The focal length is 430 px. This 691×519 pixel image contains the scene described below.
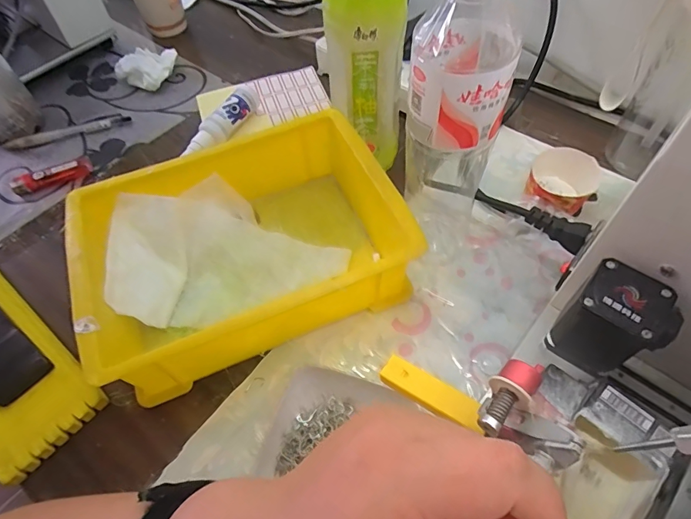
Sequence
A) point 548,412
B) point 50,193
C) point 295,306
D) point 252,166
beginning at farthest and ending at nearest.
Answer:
point 50,193 → point 252,166 → point 295,306 → point 548,412

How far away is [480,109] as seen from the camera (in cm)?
25.6

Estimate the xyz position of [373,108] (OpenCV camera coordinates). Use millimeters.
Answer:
(25, -131, 381)

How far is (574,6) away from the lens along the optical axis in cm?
42.3

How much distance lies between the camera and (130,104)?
534mm

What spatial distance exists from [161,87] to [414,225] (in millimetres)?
410

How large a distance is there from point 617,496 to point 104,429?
0.345 m

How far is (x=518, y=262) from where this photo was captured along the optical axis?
37.8 cm

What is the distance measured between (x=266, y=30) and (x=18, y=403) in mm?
530

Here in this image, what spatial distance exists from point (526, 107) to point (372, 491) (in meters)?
0.471

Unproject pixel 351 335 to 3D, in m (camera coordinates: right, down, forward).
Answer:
(0.005, 0.062, 0.354)

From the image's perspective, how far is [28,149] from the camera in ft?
1.617

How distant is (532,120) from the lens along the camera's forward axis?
482 millimetres

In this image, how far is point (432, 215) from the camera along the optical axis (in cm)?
41.0

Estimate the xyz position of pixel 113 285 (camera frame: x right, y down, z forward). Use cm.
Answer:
(-17.6, 2.0, 32.9)

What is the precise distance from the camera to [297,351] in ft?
1.135

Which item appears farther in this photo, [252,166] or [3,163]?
[3,163]

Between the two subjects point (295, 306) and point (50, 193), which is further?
point (50, 193)

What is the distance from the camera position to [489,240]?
0.390m

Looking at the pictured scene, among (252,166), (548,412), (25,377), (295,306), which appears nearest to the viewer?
(548,412)

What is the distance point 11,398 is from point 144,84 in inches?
15.06

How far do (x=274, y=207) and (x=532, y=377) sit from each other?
301 millimetres

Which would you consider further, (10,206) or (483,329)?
(10,206)
